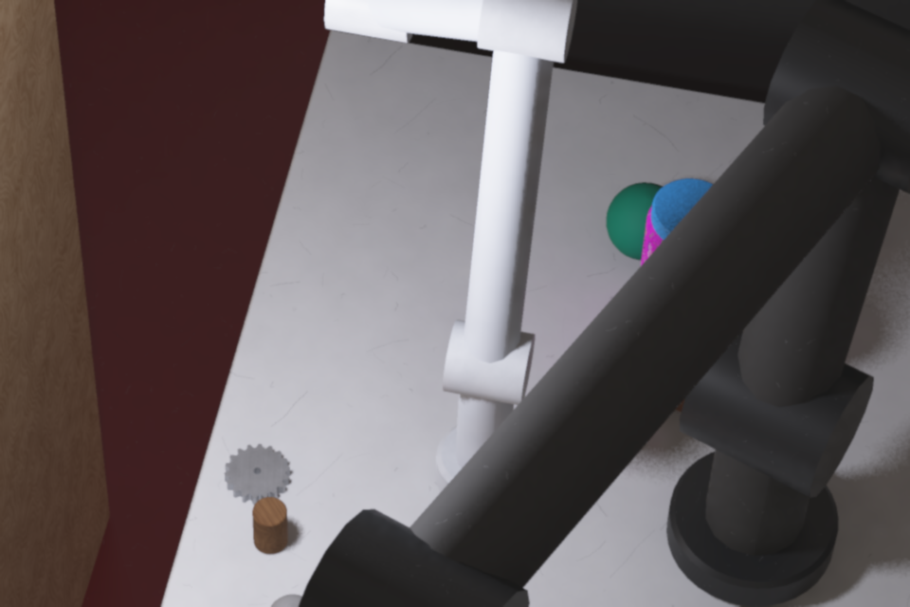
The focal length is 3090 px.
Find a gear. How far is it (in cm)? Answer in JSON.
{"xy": [257, 473], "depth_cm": 250.2}
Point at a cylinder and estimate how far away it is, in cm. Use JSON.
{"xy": [270, 525], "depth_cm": 242.3}
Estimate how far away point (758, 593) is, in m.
2.422
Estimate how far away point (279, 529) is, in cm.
243.1
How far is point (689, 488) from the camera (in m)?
2.465
